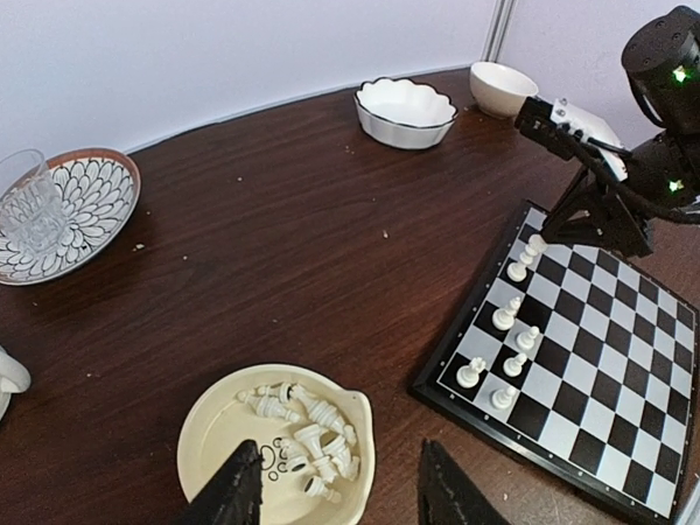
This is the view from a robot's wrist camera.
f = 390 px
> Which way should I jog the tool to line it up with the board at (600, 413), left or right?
right
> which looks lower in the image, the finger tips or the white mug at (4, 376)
the finger tips
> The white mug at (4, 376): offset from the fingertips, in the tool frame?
left by 25.7 cm, down by 8.6 cm, forward by 9.4 cm
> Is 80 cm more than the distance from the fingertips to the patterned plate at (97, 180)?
yes
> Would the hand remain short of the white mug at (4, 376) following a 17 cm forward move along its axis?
no
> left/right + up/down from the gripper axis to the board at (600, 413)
right by 22.1 cm, down by 14.4 cm
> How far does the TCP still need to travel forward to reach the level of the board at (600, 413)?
12.5 cm
